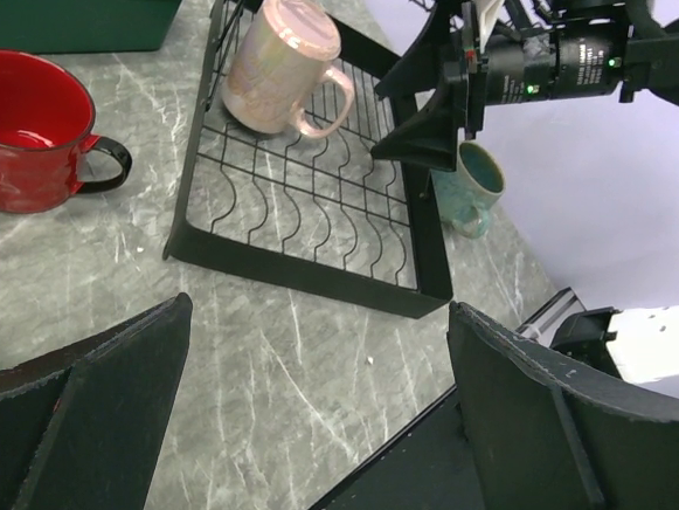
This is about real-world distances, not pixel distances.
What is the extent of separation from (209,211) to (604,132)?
1.903 ft

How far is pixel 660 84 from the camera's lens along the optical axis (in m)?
0.331

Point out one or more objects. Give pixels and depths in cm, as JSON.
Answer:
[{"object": "teal cup", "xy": [476, 184], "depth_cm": 58.4}]

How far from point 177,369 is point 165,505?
23.6 centimetres

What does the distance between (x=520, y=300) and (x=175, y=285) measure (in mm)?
501

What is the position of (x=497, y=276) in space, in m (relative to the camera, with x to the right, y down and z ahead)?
(0.232, 0.032, 0.673)

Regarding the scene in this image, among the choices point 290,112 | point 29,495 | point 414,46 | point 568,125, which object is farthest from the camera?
point 568,125

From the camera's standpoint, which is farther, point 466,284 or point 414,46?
point 466,284

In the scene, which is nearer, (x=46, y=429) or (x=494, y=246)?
(x=46, y=429)

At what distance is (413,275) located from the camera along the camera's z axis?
53.7 centimetres

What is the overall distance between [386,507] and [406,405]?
0.100m

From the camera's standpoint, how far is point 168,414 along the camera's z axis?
13.1 cm

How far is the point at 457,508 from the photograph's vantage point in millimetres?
439

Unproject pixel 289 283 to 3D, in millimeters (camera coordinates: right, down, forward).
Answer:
(-47, 27, 429)

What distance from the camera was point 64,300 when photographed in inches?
13.37

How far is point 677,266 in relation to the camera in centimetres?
65.3

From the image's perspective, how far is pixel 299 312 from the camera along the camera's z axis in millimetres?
450

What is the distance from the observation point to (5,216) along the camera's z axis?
0.343 meters
